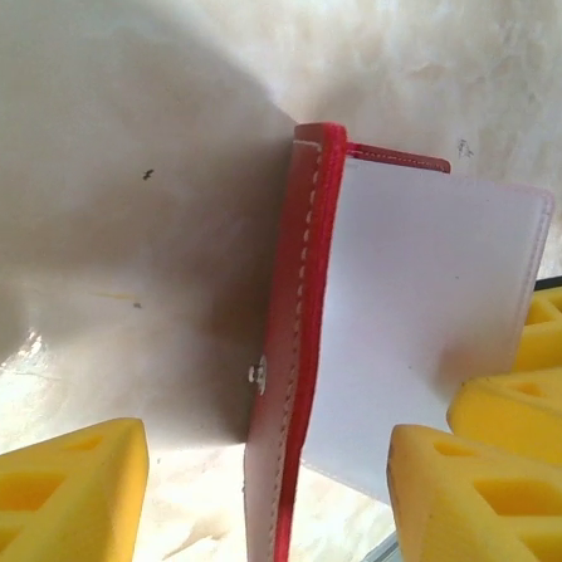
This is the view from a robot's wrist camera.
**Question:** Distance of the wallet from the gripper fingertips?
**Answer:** approx. 63 mm

